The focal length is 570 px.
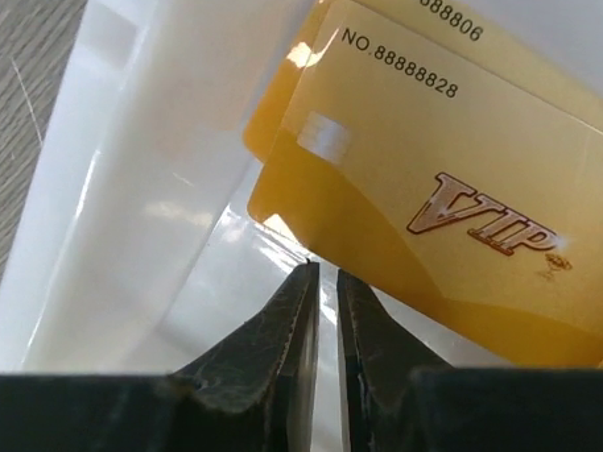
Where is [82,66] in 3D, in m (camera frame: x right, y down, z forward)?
(-0.028, -0.021, 0.075)

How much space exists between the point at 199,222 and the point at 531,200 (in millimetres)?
91

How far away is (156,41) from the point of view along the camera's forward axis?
72mm

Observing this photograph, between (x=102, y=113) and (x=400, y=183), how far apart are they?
0.06m

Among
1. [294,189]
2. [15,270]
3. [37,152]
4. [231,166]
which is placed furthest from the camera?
[37,152]

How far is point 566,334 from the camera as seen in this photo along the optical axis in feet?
0.37

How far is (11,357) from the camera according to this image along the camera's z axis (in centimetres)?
11.1

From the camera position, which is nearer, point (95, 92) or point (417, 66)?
point (95, 92)

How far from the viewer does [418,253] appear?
0.379 feet

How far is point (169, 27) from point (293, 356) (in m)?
0.05

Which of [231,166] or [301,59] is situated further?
[231,166]

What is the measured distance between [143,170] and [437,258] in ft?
0.19

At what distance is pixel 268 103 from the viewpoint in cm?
11.5

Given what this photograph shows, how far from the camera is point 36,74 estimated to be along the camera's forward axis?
0.577 ft

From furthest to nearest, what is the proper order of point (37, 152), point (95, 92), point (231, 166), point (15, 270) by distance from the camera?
1. point (37, 152)
2. point (231, 166)
3. point (15, 270)
4. point (95, 92)

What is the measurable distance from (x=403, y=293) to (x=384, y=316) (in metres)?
0.02

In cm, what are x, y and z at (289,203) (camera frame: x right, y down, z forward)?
(-0.2, -0.5, 12.1)

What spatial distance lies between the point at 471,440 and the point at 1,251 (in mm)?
215

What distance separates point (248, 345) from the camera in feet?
0.30

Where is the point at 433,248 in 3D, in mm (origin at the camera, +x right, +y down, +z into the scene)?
(27, 5, 114)

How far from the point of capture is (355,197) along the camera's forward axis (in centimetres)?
11.6

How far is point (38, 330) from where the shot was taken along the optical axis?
10.7 centimetres

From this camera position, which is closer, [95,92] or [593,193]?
[95,92]
